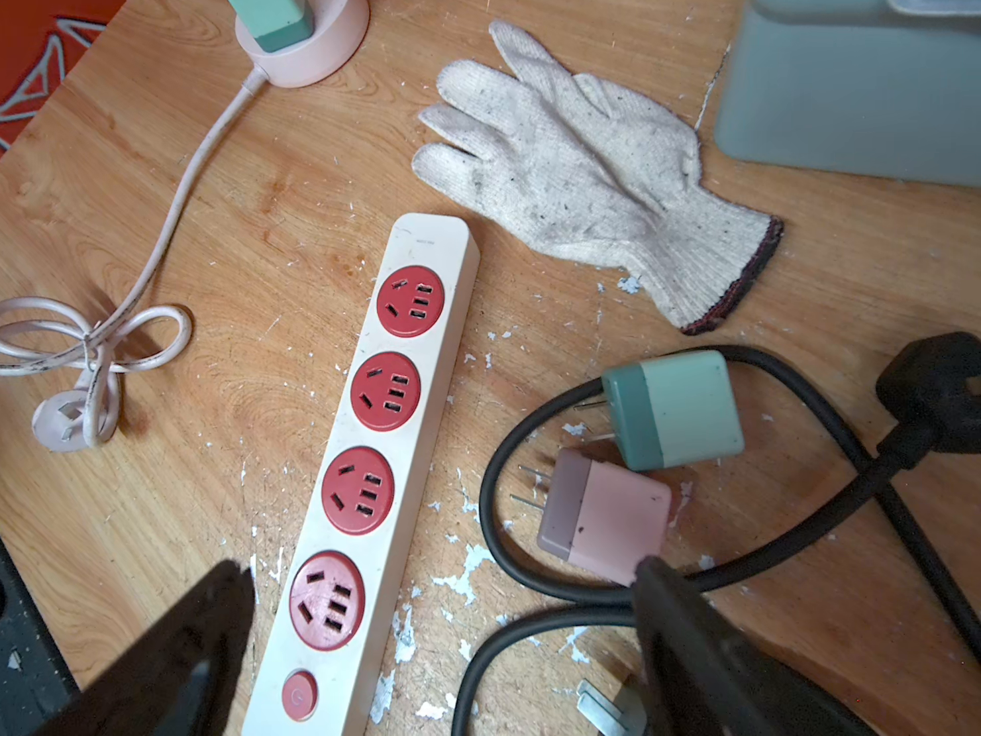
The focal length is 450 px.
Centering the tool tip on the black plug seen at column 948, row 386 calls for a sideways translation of 7.4 inches right.
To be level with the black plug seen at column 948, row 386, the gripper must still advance 3.0 inches.
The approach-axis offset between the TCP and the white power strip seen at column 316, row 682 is 1.7 inches.
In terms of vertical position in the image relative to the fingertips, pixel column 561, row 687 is further down.
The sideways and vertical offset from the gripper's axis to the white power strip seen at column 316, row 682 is 2.1 inches left and 4.8 inches down.
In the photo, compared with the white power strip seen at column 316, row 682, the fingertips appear higher.
